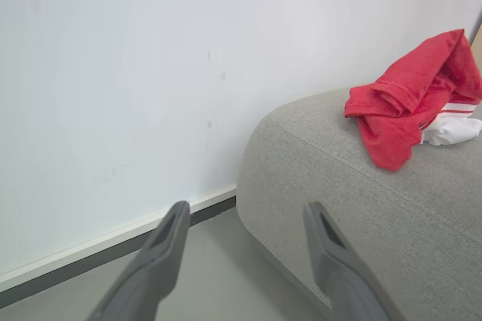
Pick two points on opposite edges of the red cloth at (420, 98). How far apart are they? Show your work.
Physical size ≈ 16.6 cm
Edges: (362, 137), (475, 63)
Size in pixels = √((475 - 362)² + (137 - 63)²) = 135 px
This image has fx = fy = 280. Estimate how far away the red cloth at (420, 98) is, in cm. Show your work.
Depth = focal length · physical size / size in pixels = 280 · 16.6 / 135 = 34.4 cm
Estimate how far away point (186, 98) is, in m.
0.51
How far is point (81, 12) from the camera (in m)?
0.35
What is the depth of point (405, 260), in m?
0.33
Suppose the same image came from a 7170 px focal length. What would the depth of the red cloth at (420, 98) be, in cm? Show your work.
Depth = focal length · physical size / size in pixels = 7170 · 16.6 / 135 = 881.6 cm
